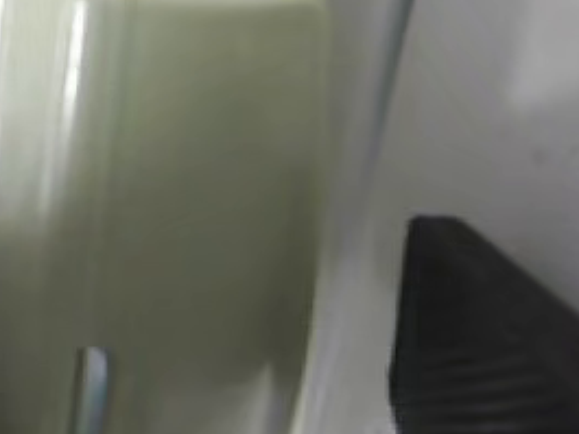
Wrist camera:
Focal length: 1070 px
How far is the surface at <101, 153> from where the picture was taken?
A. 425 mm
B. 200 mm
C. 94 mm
C
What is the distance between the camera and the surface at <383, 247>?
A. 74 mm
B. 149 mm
B
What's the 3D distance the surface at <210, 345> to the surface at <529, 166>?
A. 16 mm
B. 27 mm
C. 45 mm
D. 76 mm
C
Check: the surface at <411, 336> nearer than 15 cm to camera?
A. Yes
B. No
A
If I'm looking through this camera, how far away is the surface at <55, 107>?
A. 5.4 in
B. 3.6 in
B
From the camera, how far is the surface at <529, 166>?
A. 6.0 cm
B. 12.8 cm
B
